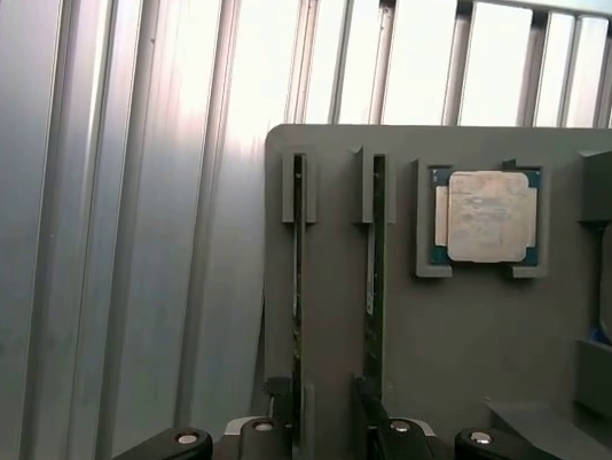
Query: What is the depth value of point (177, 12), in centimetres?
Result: ~23.4 cm
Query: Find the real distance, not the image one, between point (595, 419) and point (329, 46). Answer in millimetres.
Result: ~238 mm
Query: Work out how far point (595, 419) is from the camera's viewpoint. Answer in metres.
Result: ~0.233 m
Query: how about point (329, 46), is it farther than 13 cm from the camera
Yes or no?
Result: yes
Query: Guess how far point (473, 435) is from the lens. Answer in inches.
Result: ~3.9 in
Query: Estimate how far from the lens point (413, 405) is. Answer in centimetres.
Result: ~22.8 cm
